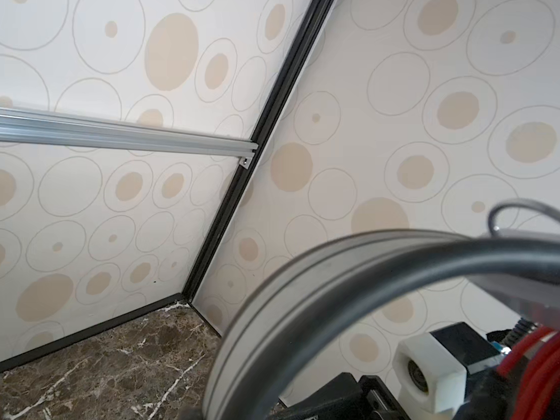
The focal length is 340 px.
How far is pixel (15, 40) from me, looking through this camera in millimeters? Digits only.
330

Kindly provide the distance between pixel (113, 11) and pixel (373, 40). Measure in millimeters. Digits only.
495

Tell me the distance from the viewpoint to pixel (373, 40). Measure in millimeters. Digits only.
719

